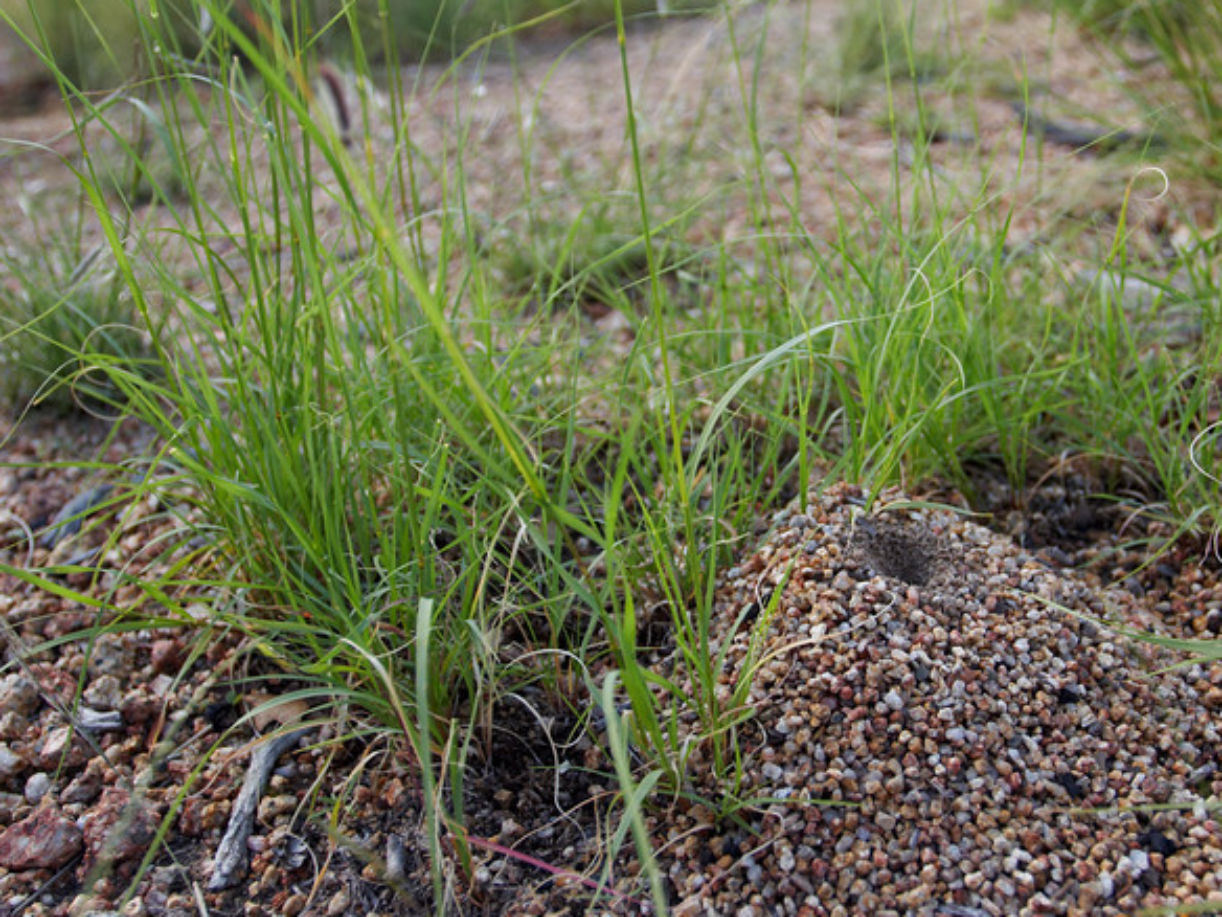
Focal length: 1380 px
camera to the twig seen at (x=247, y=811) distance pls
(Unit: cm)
About 36.7 centimeters
